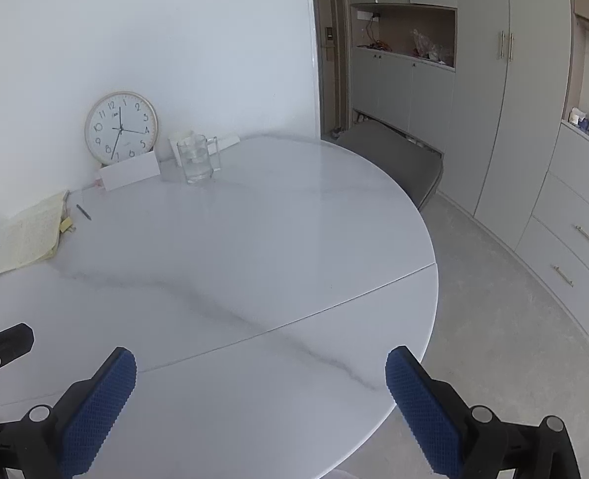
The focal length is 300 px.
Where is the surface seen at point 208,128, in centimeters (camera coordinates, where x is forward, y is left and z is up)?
(101.3, 29.8, 40.4)

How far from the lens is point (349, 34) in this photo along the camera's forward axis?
2349mm

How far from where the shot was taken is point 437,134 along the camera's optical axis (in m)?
1.98

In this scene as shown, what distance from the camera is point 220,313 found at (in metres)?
0.48

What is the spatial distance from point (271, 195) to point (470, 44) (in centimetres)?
178.0

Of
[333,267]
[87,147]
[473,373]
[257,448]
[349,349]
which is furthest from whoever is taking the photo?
[473,373]

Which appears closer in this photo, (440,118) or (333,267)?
(333,267)

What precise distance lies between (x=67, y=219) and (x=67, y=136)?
1.019 feet

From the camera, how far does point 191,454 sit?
303 mm

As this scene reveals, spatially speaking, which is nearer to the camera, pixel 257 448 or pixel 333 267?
pixel 257 448

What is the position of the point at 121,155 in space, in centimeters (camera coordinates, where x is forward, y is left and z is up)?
(85.8, 56.0, 29.0)

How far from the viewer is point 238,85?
0.97 metres

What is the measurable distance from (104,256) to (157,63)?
643 millimetres

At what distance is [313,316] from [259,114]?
2.805ft

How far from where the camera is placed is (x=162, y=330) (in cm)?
45.5

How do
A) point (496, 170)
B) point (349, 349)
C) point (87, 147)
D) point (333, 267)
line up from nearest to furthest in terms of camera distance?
point (349, 349) < point (333, 267) < point (87, 147) < point (496, 170)

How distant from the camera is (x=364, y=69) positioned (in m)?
2.43

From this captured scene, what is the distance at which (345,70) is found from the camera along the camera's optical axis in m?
2.58

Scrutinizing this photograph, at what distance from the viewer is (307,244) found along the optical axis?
612mm

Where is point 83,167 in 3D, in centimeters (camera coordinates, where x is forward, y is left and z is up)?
(85.3, 72.2, 27.1)

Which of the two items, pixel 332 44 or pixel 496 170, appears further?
pixel 332 44

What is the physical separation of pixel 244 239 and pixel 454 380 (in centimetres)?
108.8

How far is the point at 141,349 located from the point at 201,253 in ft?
0.78
